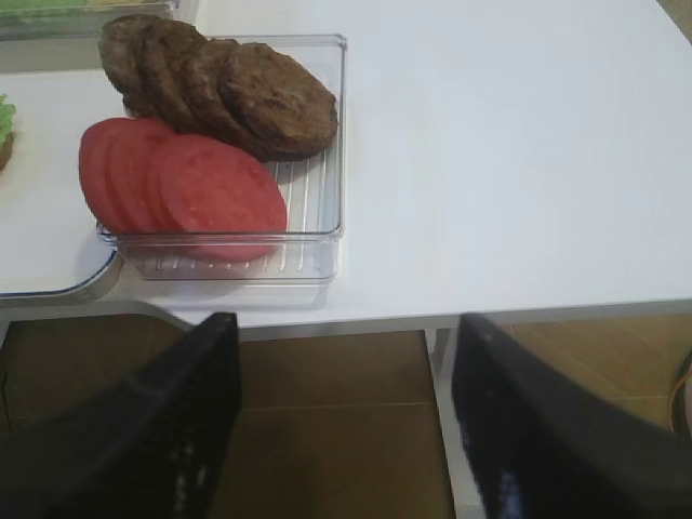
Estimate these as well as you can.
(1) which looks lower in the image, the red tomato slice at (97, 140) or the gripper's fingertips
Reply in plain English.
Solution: The gripper's fingertips are lower in the image.
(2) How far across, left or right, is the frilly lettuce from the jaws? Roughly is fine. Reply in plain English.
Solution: Maybe 24 cm to the left.
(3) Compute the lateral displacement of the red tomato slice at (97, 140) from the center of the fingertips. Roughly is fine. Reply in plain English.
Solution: Best guess: 14 cm to the left.
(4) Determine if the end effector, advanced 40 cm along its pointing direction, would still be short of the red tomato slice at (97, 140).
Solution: no
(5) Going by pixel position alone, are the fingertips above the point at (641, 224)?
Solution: No.
